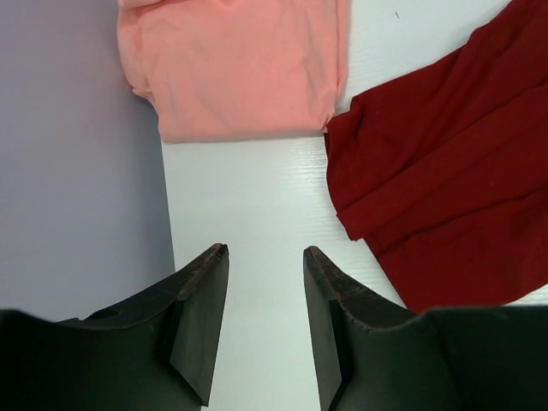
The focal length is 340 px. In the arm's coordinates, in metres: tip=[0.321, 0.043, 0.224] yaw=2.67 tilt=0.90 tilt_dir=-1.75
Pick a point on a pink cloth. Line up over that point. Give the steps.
Pink cloth: pixel (225, 68)
Going straight down, the gripper lands at: (336, 219)
Offset right in the picture ≈ -0.104 m
Offset up in the picture ≈ 0.149 m
Picture right, in the arm's axes = (cos(yaw), sin(yaw)) = (cos(2.67), sin(2.67)) = (-0.891, 0.454)
Picture up, in the arm's axes = (-sin(yaw), cos(yaw)) = (-0.454, -0.891)
Move = offset right · picture right + offset up · picture up = -0.104 · (-0.891, 0.454) + 0.149 · (-0.454, -0.891) = (0.025, -0.180) m
Target = tip + move = (0.321, 0.043) + (0.025, -0.180) = (0.346, -0.137) m
Distance to move = √(0.025² + (-0.180)²) = 0.182 m
Already lined up (within 0.02 m)? 0.182 ≥ 0.02, so no
